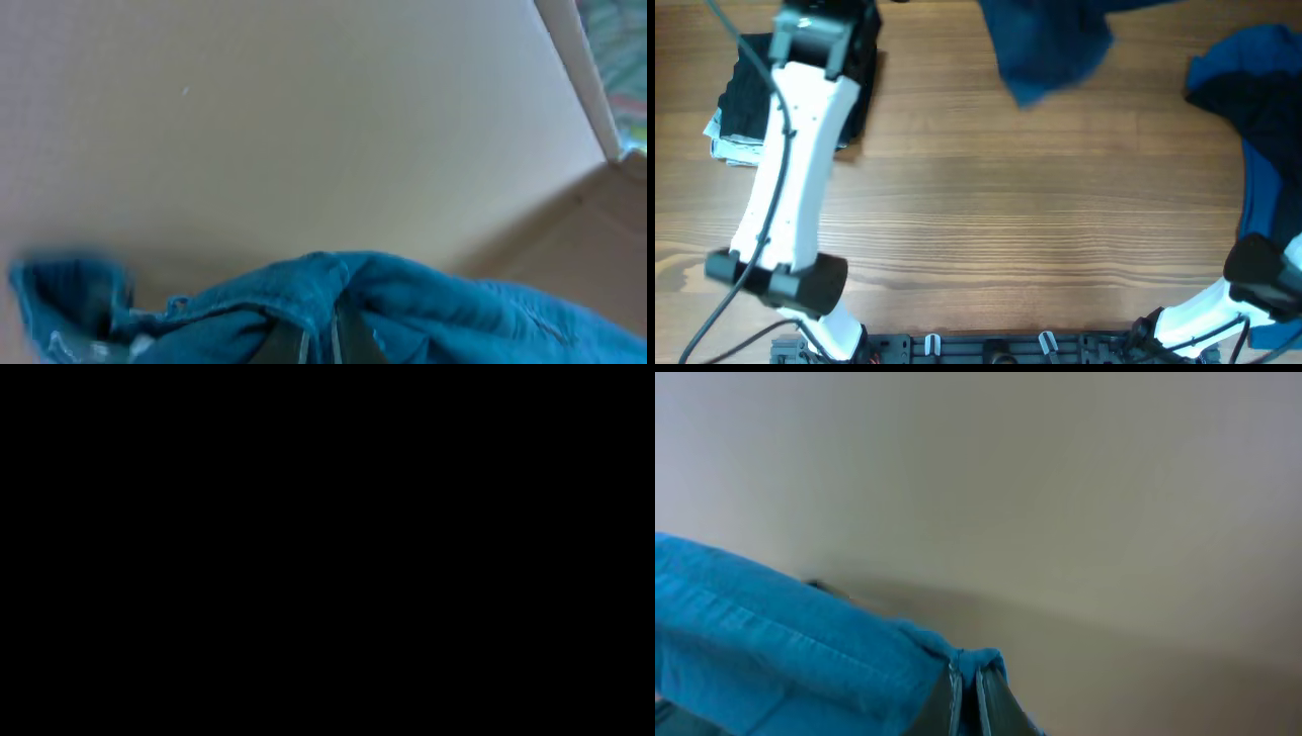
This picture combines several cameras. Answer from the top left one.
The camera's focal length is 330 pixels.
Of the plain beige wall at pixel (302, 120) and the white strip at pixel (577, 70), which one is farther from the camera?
The white strip.
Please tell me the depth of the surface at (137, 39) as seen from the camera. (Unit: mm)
Approx. 210 millimeters.
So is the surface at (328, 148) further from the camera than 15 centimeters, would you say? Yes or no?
Yes.
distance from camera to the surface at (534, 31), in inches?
Approx. 14.6 inches.
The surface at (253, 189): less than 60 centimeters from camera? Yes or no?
Yes.
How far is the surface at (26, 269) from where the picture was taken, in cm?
Approx. 28.0 centimeters.
